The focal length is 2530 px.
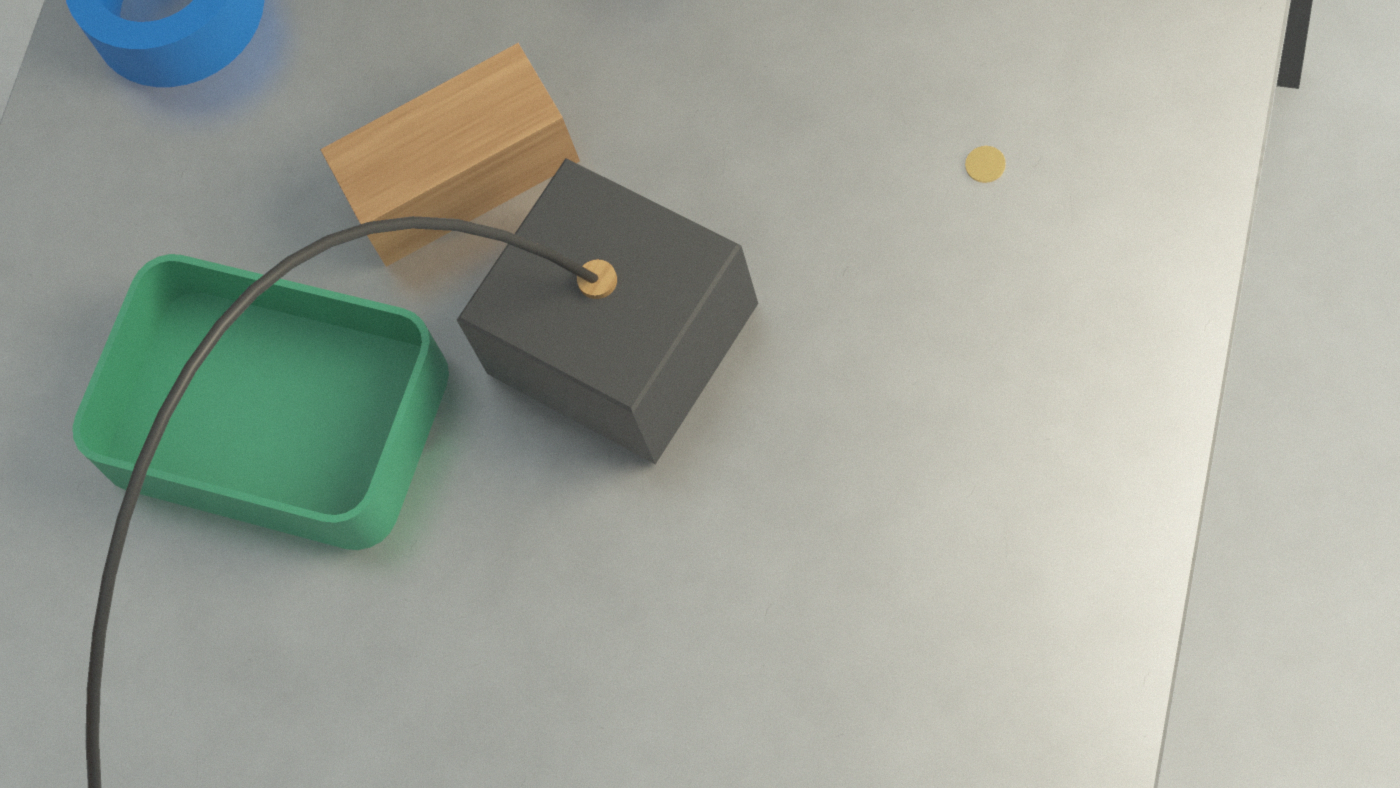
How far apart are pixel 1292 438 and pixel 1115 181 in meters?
0.76

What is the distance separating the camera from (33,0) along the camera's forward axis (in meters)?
2.52

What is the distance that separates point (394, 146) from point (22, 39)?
1.15m

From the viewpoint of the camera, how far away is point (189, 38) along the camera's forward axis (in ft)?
5.08

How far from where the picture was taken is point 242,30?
5.189ft

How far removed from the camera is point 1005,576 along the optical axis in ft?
4.57

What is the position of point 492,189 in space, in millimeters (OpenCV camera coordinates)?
(-123, -122, 1506)

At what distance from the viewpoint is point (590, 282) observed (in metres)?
1.40

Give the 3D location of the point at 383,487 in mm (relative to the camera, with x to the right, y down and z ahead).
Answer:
(-178, 53, 1424)

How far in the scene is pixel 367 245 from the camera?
1528 millimetres

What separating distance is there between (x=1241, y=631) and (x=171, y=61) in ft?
3.38

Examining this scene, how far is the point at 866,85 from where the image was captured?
152.1cm

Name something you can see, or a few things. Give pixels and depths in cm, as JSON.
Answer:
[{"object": "coin", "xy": [985, 164], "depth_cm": 148.7}]

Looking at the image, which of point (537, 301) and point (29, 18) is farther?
point (29, 18)

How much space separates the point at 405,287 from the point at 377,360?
50 millimetres

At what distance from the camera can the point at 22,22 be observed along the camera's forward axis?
2513mm

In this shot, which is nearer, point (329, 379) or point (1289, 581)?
point (329, 379)

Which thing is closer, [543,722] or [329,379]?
[543,722]
